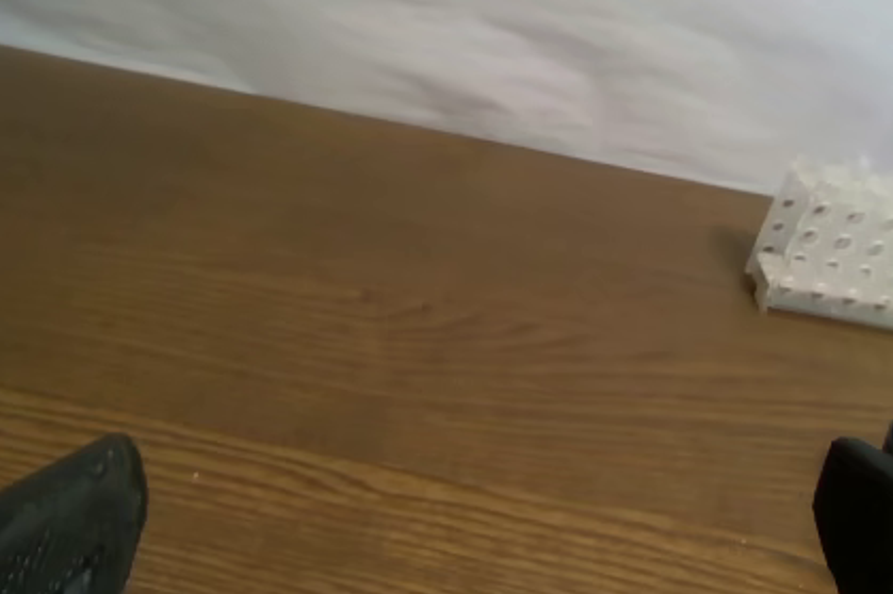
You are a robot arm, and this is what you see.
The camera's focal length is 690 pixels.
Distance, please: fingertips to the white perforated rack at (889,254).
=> 44.9 centimetres
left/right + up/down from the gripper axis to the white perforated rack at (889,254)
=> 25.1 centimetres to the right; 14.5 centimetres down
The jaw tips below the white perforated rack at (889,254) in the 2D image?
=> yes
